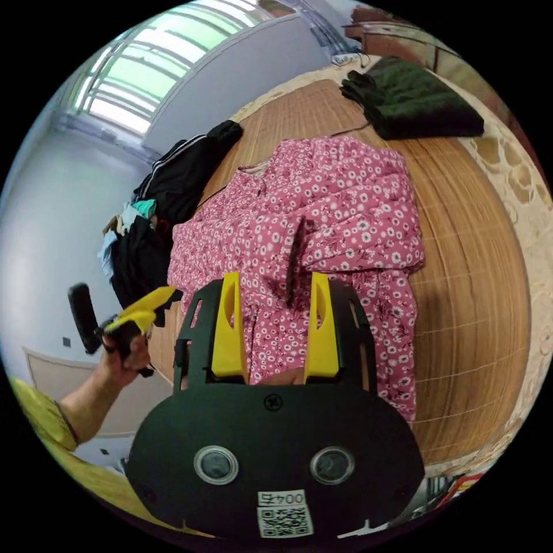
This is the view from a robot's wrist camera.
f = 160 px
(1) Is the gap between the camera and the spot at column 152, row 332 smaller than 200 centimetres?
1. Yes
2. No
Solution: 1
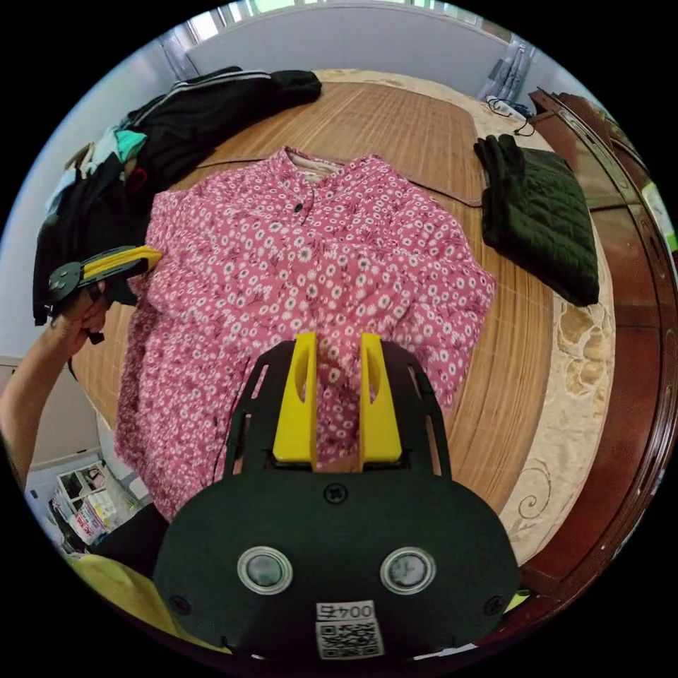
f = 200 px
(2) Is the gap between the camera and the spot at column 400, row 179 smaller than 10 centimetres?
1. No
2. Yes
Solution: 1
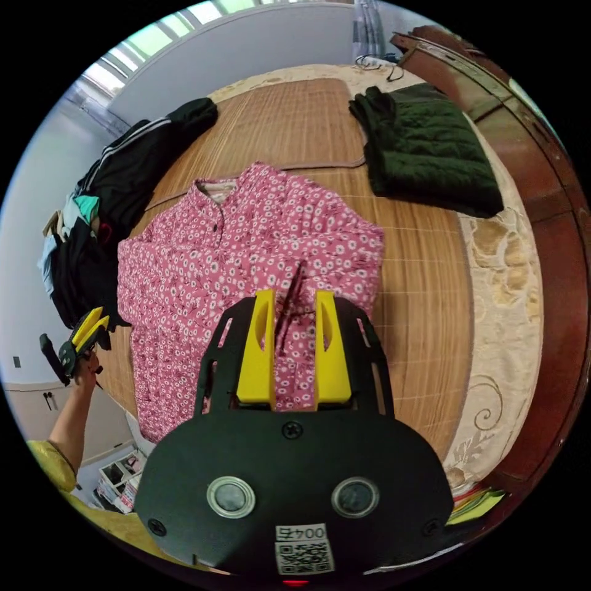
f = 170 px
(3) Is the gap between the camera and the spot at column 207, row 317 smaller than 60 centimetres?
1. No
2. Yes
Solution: 2
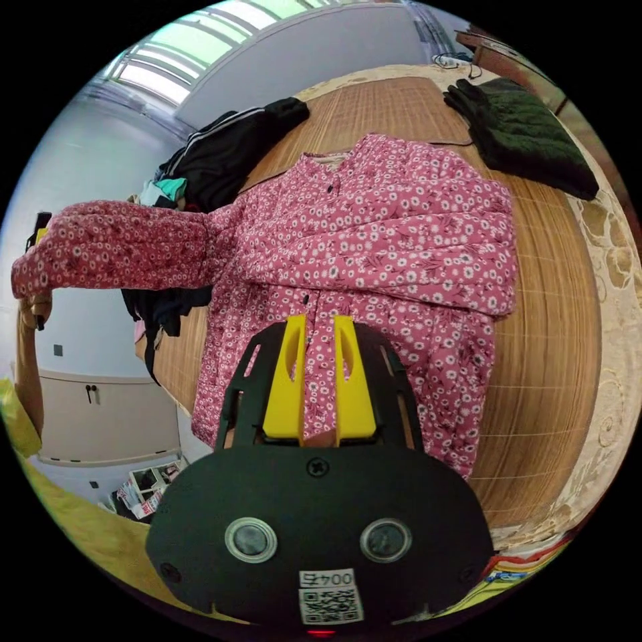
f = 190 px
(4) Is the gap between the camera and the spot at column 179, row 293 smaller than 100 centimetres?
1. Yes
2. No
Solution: 1
